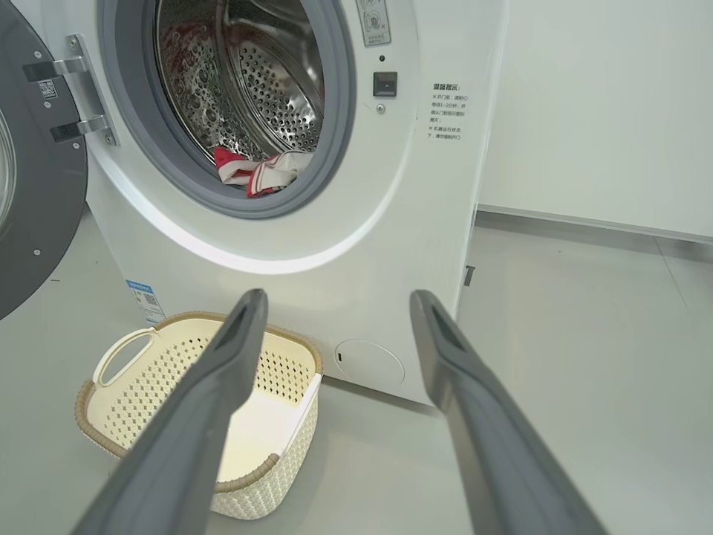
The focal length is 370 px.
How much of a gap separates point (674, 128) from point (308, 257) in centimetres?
79.3

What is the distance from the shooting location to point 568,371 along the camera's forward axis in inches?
25.33

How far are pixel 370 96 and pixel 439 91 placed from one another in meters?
0.066

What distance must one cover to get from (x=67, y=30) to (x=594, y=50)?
867 mm

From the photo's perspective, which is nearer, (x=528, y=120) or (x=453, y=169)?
(x=453, y=169)

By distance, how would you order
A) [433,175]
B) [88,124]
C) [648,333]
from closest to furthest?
[433,175]
[88,124]
[648,333]

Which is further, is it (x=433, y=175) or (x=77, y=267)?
(x=77, y=267)

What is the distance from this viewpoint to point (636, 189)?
0.859 m

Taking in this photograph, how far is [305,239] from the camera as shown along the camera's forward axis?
18.31 inches

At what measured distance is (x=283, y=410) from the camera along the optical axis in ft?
1.843

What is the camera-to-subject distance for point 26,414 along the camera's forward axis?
0.540m

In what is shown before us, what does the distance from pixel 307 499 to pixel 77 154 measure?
20.89 inches

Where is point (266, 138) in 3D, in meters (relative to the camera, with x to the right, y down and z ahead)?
(-0.193, -0.272, 0.780)

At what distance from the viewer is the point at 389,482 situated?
477 mm

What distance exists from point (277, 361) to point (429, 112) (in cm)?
39.5

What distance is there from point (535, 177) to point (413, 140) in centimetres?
68.2

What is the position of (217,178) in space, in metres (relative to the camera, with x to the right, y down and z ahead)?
(-0.202, -0.129, 0.522)

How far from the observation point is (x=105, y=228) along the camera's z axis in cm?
55.9

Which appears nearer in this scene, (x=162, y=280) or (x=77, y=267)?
(x=162, y=280)

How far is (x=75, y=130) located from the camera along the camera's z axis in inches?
16.90

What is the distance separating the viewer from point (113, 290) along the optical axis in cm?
83.4

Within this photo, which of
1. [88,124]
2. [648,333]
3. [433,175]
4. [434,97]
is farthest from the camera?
[648,333]

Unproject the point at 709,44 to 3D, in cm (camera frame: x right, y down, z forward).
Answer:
(61.9, -39.1, 68.6)
